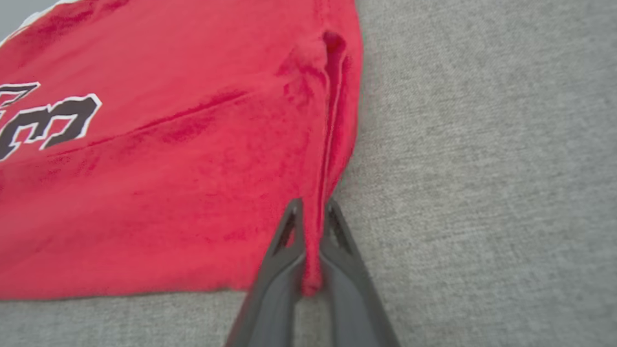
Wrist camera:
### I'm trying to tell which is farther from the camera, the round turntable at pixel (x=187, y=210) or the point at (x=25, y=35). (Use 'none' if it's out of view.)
none

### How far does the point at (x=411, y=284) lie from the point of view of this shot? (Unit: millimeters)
~90 millimetres.

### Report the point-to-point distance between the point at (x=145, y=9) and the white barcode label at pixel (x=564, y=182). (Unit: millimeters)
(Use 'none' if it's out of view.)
none

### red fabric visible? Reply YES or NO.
YES.

